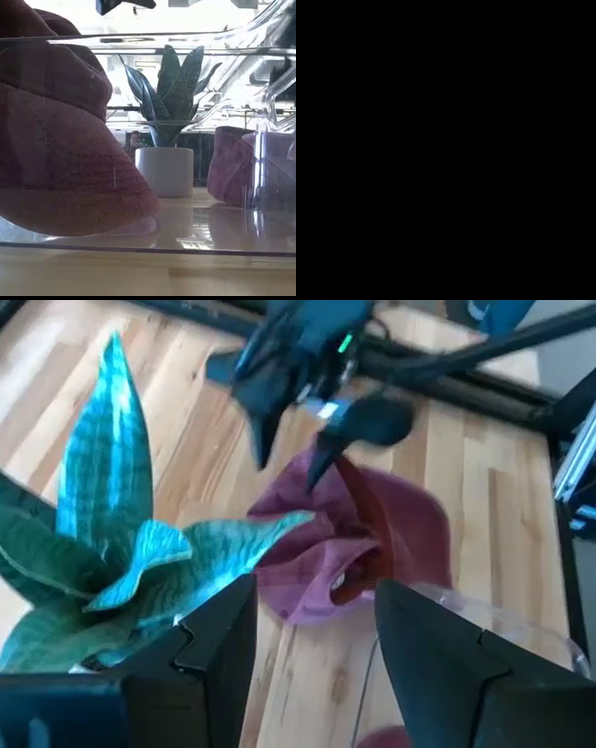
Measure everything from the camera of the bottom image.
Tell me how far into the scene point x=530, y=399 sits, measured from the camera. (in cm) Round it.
59 cm

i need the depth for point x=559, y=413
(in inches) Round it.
22 in

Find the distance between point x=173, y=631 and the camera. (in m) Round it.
0.07 m

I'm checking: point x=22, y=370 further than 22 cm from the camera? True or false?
true

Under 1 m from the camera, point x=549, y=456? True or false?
true

